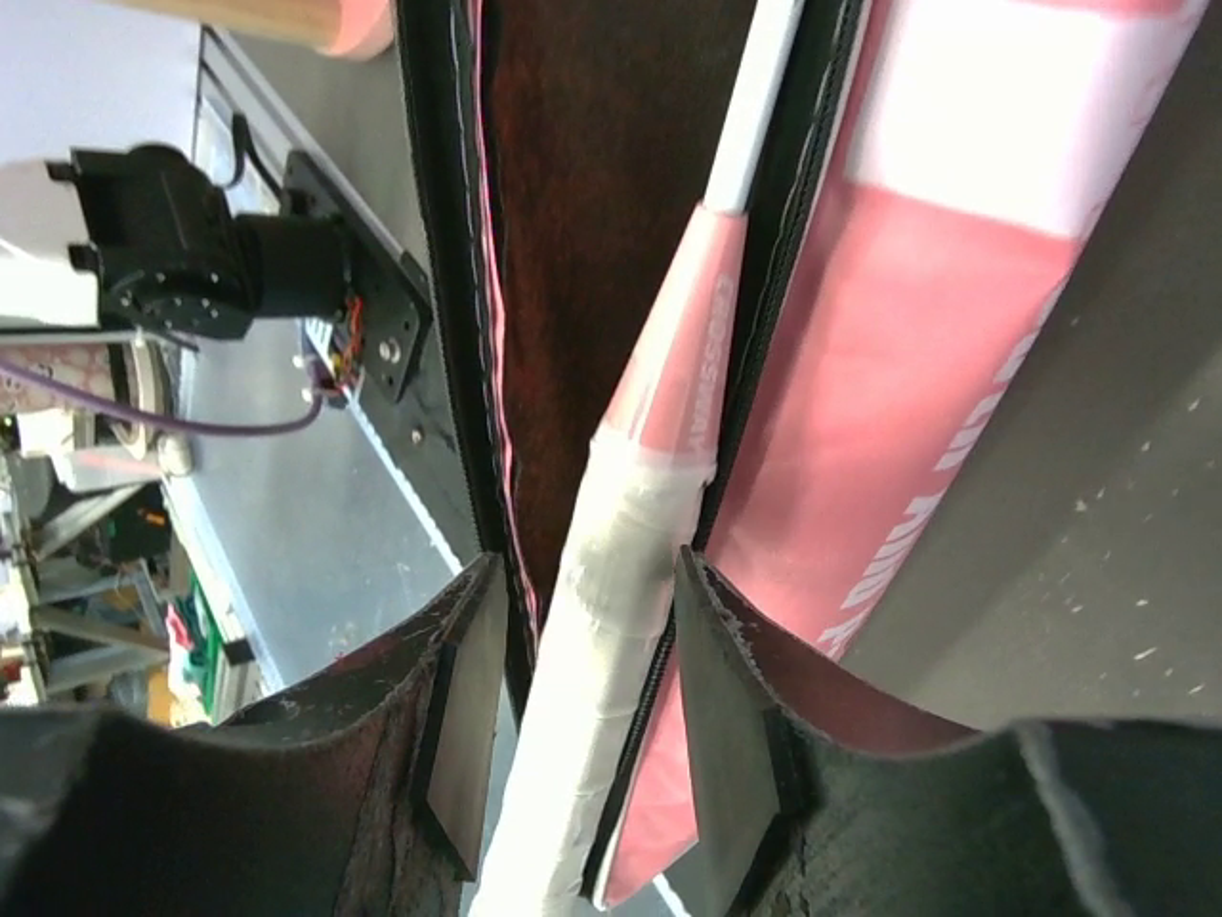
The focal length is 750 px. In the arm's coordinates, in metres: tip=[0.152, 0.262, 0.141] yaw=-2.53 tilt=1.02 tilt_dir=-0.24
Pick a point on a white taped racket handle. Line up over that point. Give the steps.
White taped racket handle: at (611, 518)
Spot straight below the gripper: (593, 566)
Gap right in the image ≈ 0.005 m
Gap up in the image ≈ 0.010 m
Image right, in the arm's axes = (cos(yaw), sin(yaw)) = (cos(-2.53), sin(-2.53)) = (-0.819, -0.574)
Image up, in the arm's axes = (-sin(yaw), cos(yaw)) = (0.574, -0.819)
Move = gap right · image right + gap up · image up = 0.005 · (-0.819, -0.574) + 0.010 · (0.574, -0.819) = (0.002, -0.011) m
Goal = tip + move = (0.152, 0.262) + (0.002, -0.011) = (0.154, 0.251) m
Distance to move = √(0.002² + (-0.011)²) = 0.011 m
Lined up before the move (within 0.02 m)? 0.011 < 0.02, so yes
